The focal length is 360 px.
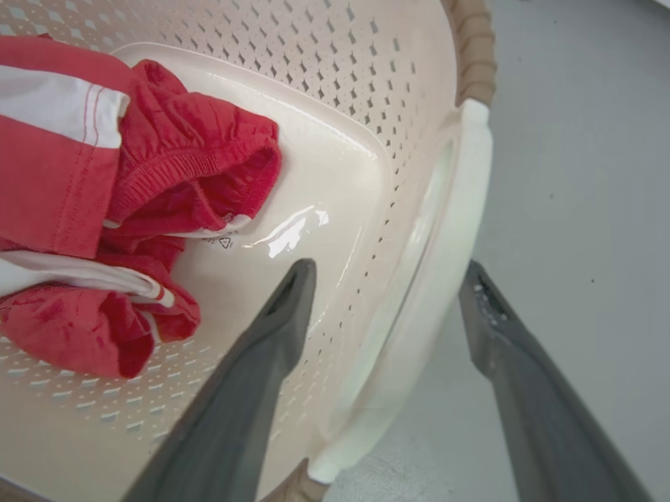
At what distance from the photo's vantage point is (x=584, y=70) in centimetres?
24.4

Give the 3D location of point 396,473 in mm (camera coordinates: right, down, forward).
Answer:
(40, 146, 227)

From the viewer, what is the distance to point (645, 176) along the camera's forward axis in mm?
228

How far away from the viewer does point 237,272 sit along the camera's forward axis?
0.856 feet

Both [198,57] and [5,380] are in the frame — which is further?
[198,57]

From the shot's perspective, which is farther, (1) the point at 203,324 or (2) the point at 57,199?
(1) the point at 203,324

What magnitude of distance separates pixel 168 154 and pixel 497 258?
0.223 meters

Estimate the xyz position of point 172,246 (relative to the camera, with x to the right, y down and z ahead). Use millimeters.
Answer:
(-111, -3, 260)

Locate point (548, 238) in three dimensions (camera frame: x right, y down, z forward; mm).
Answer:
(153, -9, 237)

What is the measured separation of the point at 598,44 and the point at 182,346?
0.374 meters

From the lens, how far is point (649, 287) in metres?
0.220

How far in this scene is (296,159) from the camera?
10.41 inches

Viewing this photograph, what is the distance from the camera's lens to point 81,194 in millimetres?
199

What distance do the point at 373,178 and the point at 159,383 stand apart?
18.1 cm

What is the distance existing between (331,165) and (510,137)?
13.5 cm

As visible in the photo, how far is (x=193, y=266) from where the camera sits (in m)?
0.261

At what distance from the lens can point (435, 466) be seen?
0.721 feet

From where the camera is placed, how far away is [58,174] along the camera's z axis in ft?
0.638

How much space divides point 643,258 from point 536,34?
18.7 cm

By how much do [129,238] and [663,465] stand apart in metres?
0.379

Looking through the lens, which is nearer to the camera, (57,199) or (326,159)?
(57,199)
